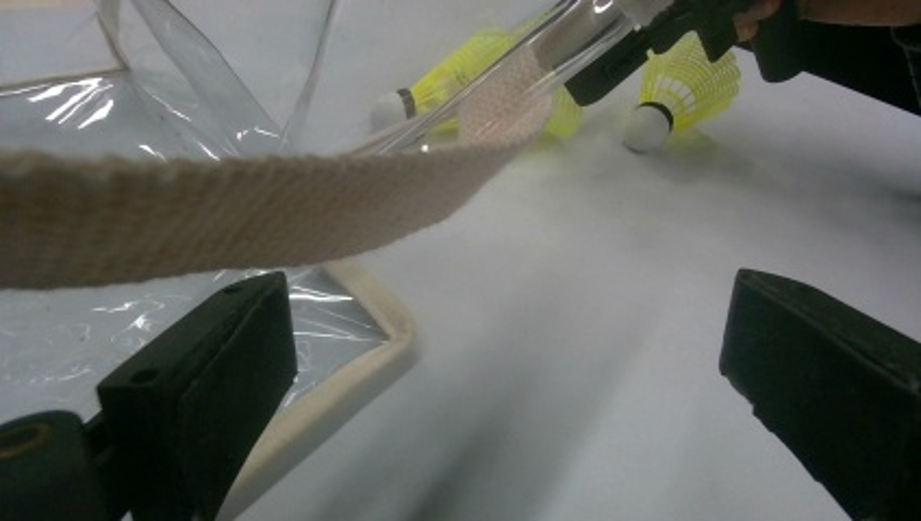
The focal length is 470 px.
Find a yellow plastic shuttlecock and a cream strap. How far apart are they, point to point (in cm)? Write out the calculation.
Yellow plastic shuttlecock: pixel (689, 90), depth ≈ 29.2 cm
Cream strap: pixel (109, 222), depth ≈ 3.6 cm
Gap in the image plane ≈ 19.8 cm
Depth gap = 29.2 − 3.6 = 25.6 cm
Total distance = √(gap in the image plane² + depth gap²) = √(19.8² + 25.6²) = 32.4 cm
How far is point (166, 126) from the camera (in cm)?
23.5
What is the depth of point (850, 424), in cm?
6.6
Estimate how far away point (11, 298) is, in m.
0.153
